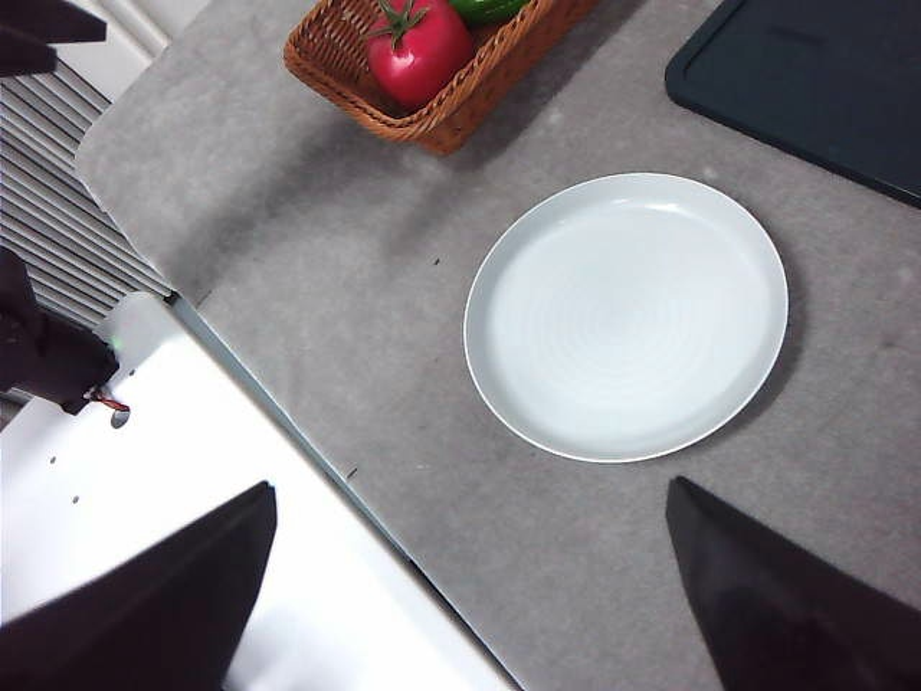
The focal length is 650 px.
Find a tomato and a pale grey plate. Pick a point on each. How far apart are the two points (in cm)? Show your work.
Tomato: at (419, 52), depth: about 45.2 cm
Pale grey plate: at (629, 315), depth: about 38.8 cm
Gap in the image plane: about 22.7 cm
Depth gap = 45.2 - 38.8 = 6.4 cm
Total distance = sqrt(gap in the image plane^2 + depth gap^2) = sqrt(22.7^2 + 6.4^2) = 23.6 cm
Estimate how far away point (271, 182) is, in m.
0.568
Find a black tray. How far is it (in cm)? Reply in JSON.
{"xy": [806, 72], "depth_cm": 40.6}
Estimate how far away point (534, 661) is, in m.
0.337
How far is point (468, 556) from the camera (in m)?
0.372
